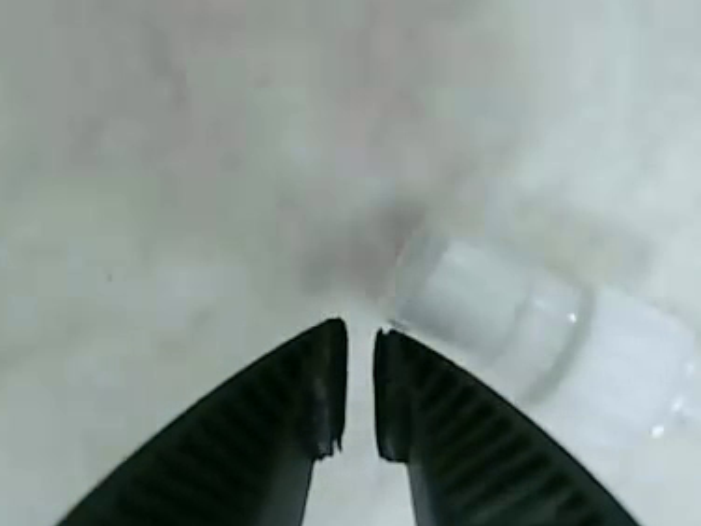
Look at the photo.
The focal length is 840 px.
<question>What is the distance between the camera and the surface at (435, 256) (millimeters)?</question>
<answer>158</answer>
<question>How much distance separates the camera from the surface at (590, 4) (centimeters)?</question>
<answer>14</answer>
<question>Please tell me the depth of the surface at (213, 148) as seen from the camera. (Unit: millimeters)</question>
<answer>151</answer>
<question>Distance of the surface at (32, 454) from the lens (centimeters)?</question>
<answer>17</answer>
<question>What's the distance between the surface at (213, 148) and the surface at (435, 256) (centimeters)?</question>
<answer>5</answer>
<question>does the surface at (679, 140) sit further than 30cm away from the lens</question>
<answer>No.</answer>
